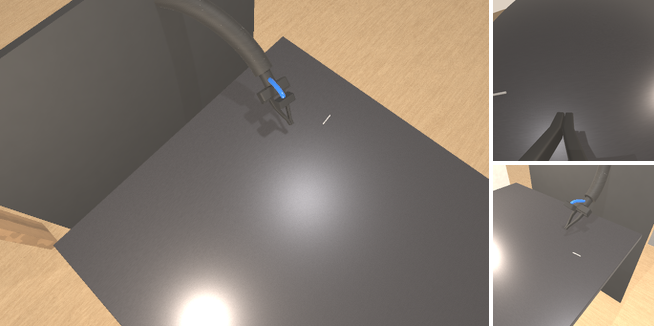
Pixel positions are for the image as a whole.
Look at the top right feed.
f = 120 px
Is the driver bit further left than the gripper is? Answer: yes
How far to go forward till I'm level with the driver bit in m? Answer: about 0.062 m
